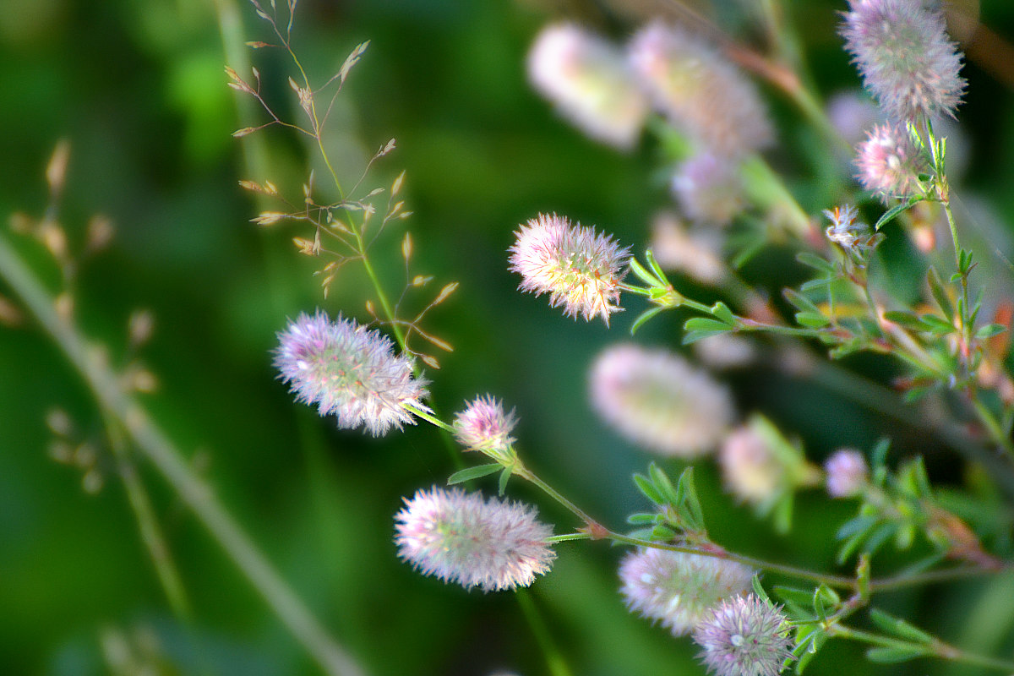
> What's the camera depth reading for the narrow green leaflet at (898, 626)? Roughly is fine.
That's 5 inches.
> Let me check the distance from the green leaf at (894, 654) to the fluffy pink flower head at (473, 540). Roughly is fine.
My estimate is 2 inches.
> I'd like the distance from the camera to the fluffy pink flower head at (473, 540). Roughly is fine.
Somewhere near 5 inches.
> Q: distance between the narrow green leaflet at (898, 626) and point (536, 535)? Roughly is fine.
I get 2 inches.
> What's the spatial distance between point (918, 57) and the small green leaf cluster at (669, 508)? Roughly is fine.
I'd say 2 inches.
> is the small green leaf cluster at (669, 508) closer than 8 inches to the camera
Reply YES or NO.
YES.
